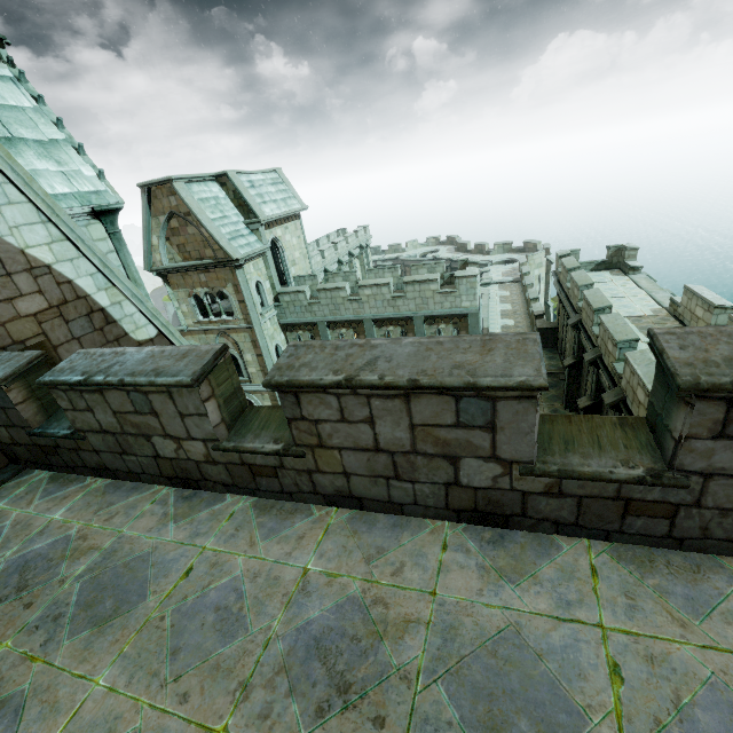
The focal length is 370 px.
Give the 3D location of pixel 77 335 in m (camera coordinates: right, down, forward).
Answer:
(-5.38, -0.59, 6.81)

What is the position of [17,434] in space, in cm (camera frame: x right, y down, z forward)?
(-505, 99, 531)

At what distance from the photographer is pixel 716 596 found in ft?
8.85

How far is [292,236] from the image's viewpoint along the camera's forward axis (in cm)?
2698

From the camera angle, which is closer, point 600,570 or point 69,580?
point 600,570

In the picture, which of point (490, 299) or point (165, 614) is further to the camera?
point (490, 299)

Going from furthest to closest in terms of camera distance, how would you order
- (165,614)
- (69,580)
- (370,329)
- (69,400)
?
(370,329) → (69,400) → (69,580) → (165,614)

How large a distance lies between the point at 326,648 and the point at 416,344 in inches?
100

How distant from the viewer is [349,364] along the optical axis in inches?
130

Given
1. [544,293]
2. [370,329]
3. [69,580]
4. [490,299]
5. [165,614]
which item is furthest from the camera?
[544,293]

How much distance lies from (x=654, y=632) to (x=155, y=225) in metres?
25.3

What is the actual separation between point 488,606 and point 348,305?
2092 cm

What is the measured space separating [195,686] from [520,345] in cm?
362

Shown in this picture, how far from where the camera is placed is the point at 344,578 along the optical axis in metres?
3.29

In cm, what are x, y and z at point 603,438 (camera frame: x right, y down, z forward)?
(201, 61, 311)

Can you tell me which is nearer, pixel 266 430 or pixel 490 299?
pixel 266 430

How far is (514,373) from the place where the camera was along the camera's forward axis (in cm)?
276

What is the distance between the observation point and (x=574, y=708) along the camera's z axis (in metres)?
2.29

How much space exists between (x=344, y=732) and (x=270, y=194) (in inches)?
1054

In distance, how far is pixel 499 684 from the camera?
8.05 ft

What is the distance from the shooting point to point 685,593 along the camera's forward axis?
108 inches

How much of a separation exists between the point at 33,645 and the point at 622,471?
17.0 feet

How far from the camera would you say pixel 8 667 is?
122 inches
